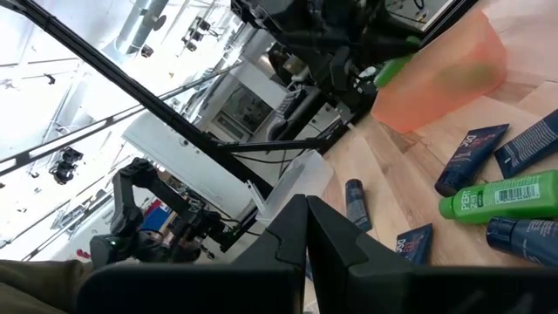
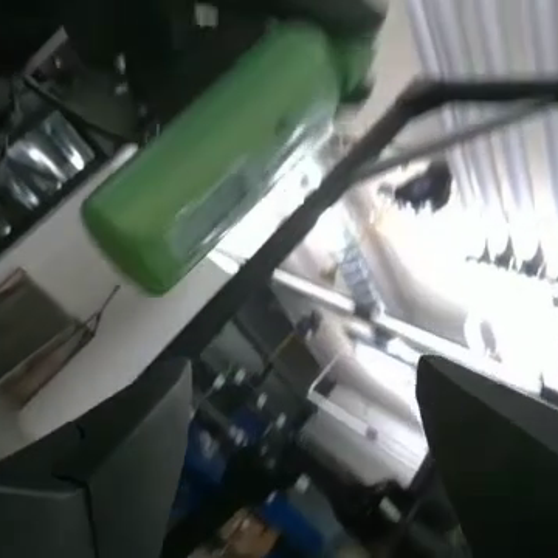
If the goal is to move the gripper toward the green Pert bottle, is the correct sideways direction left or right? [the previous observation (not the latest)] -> right
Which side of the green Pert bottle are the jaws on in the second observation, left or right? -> right
